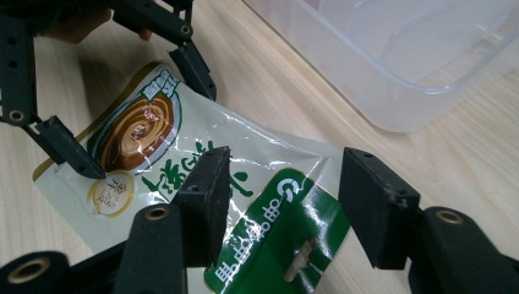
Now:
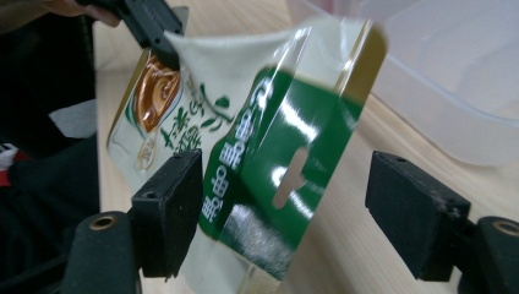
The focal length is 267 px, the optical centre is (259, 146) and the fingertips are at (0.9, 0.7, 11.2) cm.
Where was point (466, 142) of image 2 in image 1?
[386, 109]
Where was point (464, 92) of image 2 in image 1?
[388, 60]
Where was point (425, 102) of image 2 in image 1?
[354, 70]
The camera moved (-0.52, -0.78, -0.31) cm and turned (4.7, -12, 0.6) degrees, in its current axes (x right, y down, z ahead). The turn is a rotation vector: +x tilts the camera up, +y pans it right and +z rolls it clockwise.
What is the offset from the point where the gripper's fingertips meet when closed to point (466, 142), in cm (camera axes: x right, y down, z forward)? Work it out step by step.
Match in image 1: (386, 109)
Lens distortion: small
Without the rotation = (386, 109) rotated by (-4.7, 12, -0.6) degrees = (461, 126)
Disparity in y = 126 − 142 = -16 px
Pixels from centre = 126 − 146 = -20 px
Depth = (focal length × move down − pixels from centre × move ahead) / disparity = (267 × (-0.78) − (-20) × (-0.31)) / (-16) = (-208.26 − 6.2) / (-16) = -214.46 / (-16) = 13.4 cm
Right of the camera = (x − centre x) × depth / focal length = (466 − 259) × 13.4 / 267 = 10.4 cm
Down from the camera = (y − centre y) × depth / focal length = (142 − 146) × 13.4 / 267 = -0.2 cm
Offset = (right, down, depth) − fingertips = (10.4, -0.2, 13.4) − (0.9, 0.7, 11.2) = (9.5, -0.9, 2.2) cm
Is that point where the fingertips would close? no
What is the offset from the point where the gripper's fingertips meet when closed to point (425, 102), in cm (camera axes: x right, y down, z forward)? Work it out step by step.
Match in image 1: (354, 70)
Lens distortion: small
Without the rotation = (354, 70) rotated by (-4.7, 12, -0.6) degrees = (419, 85)
Disparity in y = 85 − 102 = -17 px
Pixels from centre = 85 − 146 = -61 px
Depth = (focal length × move down − pixels from centre × move ahead) / disparity = (267 × (-0.78) − (-61) × (-0.31)) / (-17) = (-208.26 − 18.91) / (-17) = -227.17 / (-17) = 13.4 cm
Right of the camera = (x − centre x) × depth / focal length = (425 − 259) × 13.4 / 267 = 8.3 cm
Down from the camera = (y − centre y) × depth / focal length = (102 − 146) × 13.4 / 267 = -2.2 cm
Offset = (right, down, depth) − fingertips = (8.3, -2.2, 13.4) − (0.9, 0.7, 11.2) = (7.4, -2.9, 2.2) cm
Is that point where the fingertips would close? no
